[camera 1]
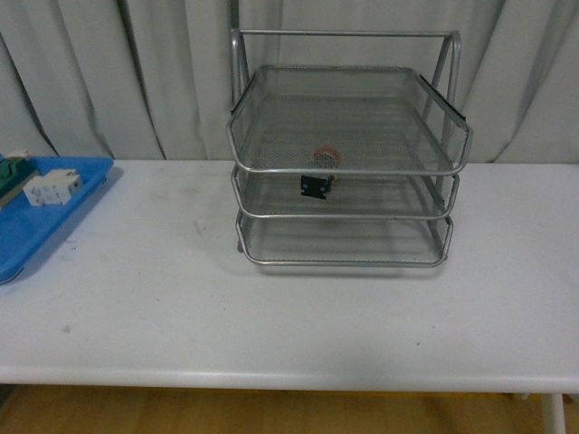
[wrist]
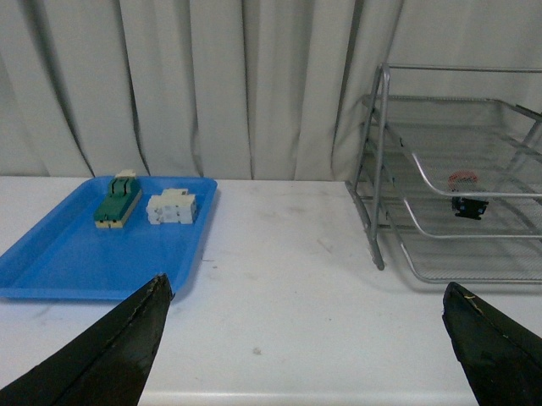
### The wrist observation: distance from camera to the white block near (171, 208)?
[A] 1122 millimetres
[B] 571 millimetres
B

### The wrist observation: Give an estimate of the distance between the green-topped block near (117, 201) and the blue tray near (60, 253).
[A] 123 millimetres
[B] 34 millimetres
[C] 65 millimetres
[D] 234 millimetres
A

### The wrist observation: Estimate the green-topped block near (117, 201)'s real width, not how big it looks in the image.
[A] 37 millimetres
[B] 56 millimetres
B

